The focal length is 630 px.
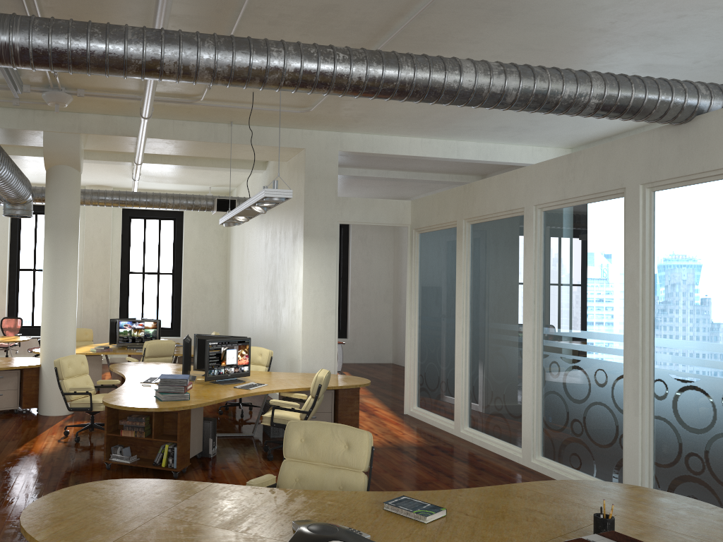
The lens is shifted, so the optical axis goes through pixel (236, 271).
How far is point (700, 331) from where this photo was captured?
5080mm

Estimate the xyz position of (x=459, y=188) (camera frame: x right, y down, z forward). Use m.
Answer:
(3.07, -1.14, 8.63)

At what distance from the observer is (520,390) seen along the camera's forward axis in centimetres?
732

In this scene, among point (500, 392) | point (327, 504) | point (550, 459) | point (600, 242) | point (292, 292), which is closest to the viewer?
point (327, 504)

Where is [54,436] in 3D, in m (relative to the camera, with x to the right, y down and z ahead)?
(-2.31, 2.10, 7.95)

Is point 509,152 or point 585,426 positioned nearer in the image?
point 585,426

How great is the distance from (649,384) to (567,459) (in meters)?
1.40

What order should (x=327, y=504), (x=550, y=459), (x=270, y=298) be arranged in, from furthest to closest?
1. (x=270, y=298)
2. (x=550, y=459)
3. (x=327, y=504)

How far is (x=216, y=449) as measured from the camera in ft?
23.8

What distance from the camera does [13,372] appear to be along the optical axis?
9.29 m

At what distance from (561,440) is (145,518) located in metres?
5.23

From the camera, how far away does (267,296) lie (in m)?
11.9

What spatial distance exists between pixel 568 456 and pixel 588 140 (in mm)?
5775

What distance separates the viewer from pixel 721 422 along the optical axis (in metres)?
4.88

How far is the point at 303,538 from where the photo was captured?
2.79 meters

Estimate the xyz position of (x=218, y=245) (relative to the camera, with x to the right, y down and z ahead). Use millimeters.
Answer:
(-470, -677, 16448)

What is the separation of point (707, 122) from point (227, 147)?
6243mm

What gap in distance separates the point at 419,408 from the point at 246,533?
7275 millimetres

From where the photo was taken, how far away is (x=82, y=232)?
15811 mm

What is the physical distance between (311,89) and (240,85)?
521 millimetres

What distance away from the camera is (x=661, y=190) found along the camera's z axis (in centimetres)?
547

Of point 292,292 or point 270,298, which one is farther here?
point 270,298
